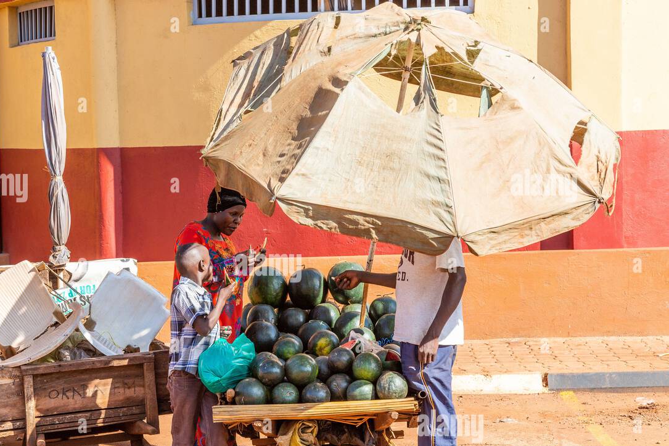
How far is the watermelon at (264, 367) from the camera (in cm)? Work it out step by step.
Edge pixels: (250, 367), (283, 367)
Real size ≈ 22.5 cm
Size in the image = 283 − 250 = 33 px
Focal length ≈ 900 px
Depth = focal length × real size / size in the image = 900 × 22.5 / 33 = 613.6 cm
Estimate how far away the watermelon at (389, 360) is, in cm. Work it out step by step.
Edge pixels: (379, 356), (400, 356)
Real size ≈ 14.6 cm
Size in the image = 400 − 379 = 21 px
Depth = focal length × real size / size in the image = 900 × 14.6 / 21 = 625.7 cm
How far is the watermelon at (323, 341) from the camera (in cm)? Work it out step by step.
Edge pixels: (307, 343), (339, 343)
Real size ≈ 22.9 cm
Size in the image = 339 − 307 = 32 px
Depth = focal length × real size / size in the image = 900 × 22.9 / 32 = 644.1 cm
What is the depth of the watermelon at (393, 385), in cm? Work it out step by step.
Edge pixels: (375, 385), (407, 385)
Real size ≈ 21.1 cm
Size in the image = 407 − 375 = 32 px
Depth = focal length × real size / size in the image = 900 × 21.1 / 32 = 593.4 cm
